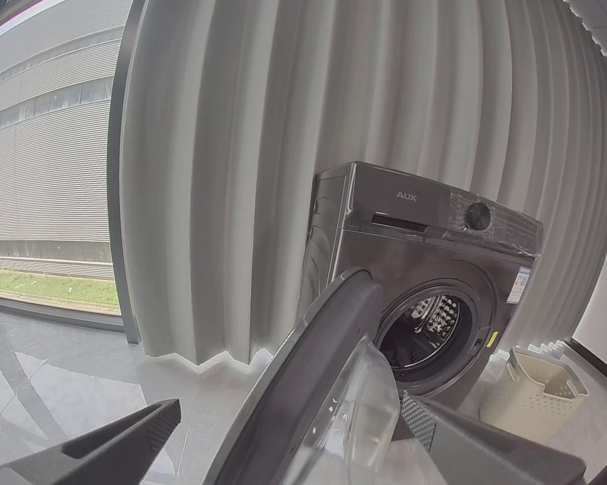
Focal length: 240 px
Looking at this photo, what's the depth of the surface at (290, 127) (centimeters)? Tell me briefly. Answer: The surface at (290, 127) has a depth from the camera of 76.6 cm.
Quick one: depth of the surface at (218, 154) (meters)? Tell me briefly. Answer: From where the picture was taken, the surface at (218, 154) is about 0.748 m away.
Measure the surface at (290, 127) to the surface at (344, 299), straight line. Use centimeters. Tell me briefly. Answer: The Euclidean distance from the surface at (290, 127) to the surface at (344, 299) measures 71.4 cm.
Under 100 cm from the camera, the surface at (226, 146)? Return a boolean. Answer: true
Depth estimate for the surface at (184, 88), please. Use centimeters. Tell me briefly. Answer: The surface at (184, 88) lies at roughly 65.6 cm from the camera.
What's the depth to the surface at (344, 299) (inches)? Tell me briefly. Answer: The range from the camera to the surface at (344, 299) is 8.1 in.
